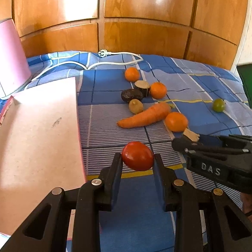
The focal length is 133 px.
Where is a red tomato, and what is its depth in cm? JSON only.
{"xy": [137, 156], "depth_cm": 10.5}
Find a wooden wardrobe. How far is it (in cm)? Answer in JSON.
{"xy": [137, 14], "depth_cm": 37.5}
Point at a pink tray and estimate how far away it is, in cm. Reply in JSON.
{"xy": [30, 140], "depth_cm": 16.7}
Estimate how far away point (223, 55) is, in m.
0.553
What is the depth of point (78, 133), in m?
0.158
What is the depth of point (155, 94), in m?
0.276
